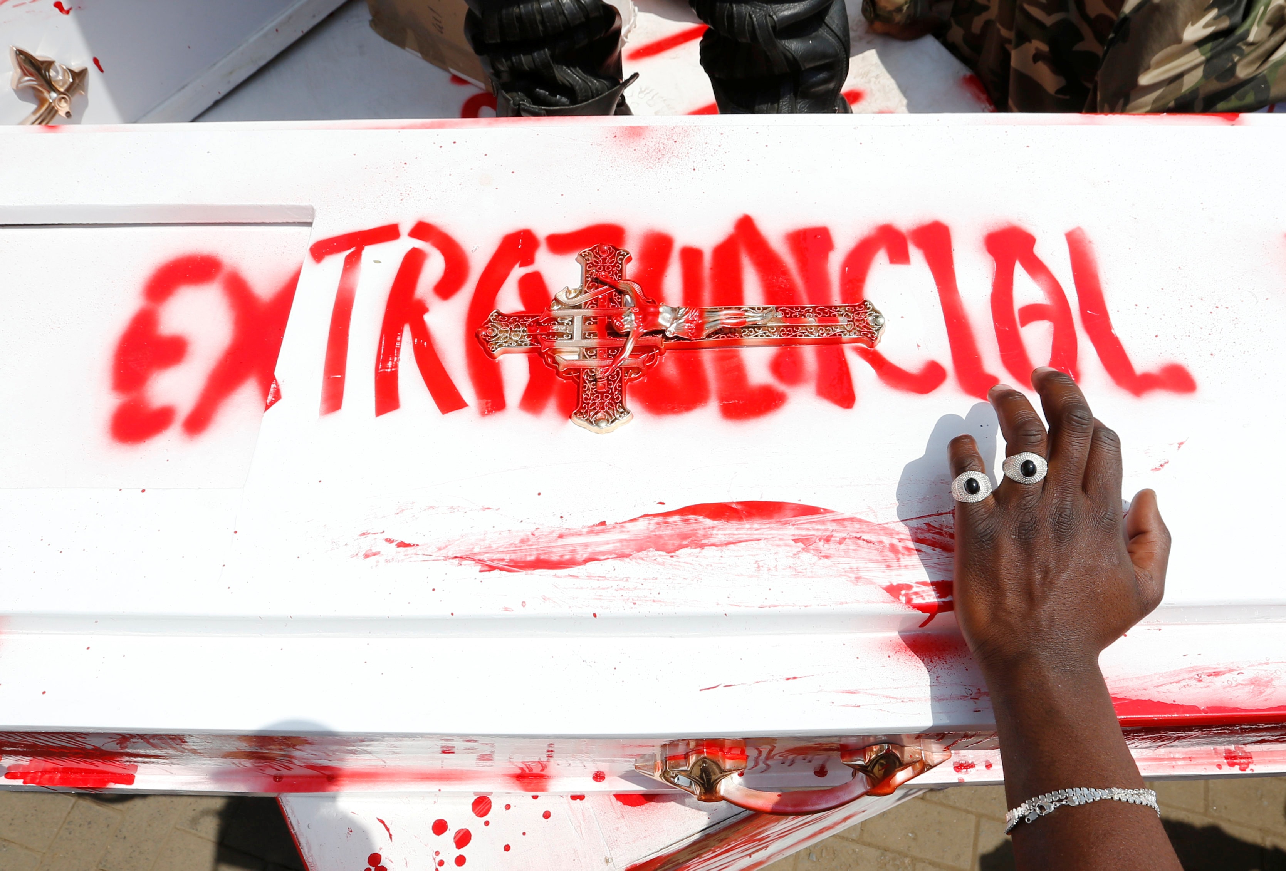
In this image, which is closer: the silver bracelet at 1074,799 or the gold coffin handle at 729,770?
=> silver bracelet
What's the camera's distance to point 1062,320 in centimetres?
=> 62.3
In this photo, does point 1259,283 lie less than 40 cm from the point the shot was taken from?
=> nope
What's the depth of point 798,595 in this frame in centimetres?
=> 54.3
the depth at point 1025,575 in centimetres?
=> 49.6
